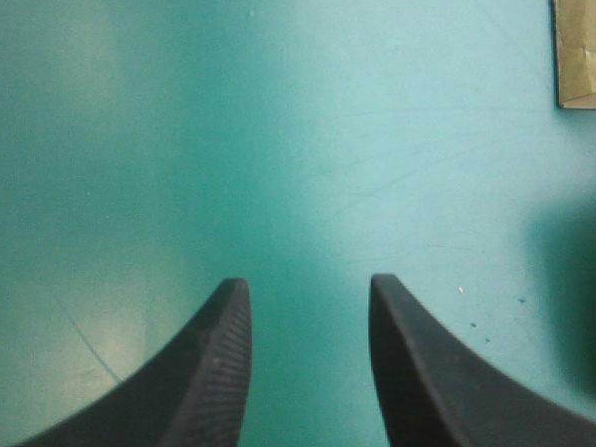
(1) gripper to the brown board at (592, 35): go left or go right?
Solution: right
(2) Determine the axial distance between the fingertips and the brown board at (592, 35). [cm] Number only.
Solution: 18.0
(3) What vertical correction in the tool frame aligns the tool tip with the brown board at (592, 35)? [cm] Number only. Positive means down.
Solution: -5.0
